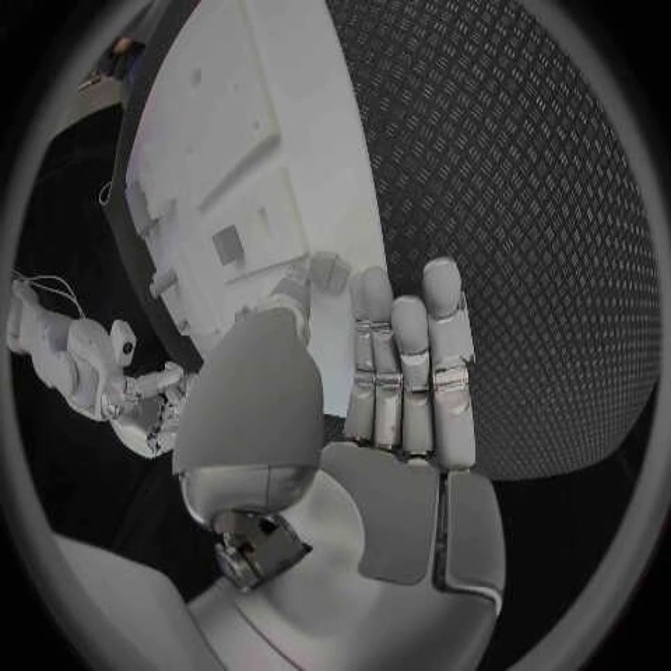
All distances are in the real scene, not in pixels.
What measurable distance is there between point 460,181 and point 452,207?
13 mm

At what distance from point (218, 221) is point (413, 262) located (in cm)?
15.6

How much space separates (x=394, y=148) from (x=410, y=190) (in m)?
0.02

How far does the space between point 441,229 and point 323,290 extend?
8.4 centimetres

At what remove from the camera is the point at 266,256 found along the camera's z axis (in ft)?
0.42

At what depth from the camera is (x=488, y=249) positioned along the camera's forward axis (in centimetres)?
8.5

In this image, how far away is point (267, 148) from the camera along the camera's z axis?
93mm

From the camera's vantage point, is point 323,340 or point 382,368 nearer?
point 382,368

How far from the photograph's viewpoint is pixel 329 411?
223 mm

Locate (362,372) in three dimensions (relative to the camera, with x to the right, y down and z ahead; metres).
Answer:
(0.015, 0.019, 0.114)

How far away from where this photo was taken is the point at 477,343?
11.6 centimetres

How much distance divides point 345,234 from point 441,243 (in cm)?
5.9

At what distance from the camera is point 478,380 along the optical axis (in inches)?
5.11

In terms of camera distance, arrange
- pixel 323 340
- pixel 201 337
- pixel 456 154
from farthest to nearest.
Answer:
pixel 201 337, pixel 323 340, pixel 456 154

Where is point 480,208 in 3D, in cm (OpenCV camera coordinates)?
(7.9, -5.7, 7.8)

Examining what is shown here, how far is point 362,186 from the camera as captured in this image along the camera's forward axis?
95 millimetres

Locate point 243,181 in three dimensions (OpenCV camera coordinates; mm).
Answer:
(-69, -91, 109)

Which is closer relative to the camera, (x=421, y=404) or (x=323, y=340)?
(x=421, y=404)

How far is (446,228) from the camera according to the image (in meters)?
0.09

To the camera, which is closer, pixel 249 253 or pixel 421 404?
pixel 421 404

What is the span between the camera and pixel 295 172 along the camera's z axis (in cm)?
9.9

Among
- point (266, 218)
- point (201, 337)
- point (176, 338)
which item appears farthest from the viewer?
point (176, 338)
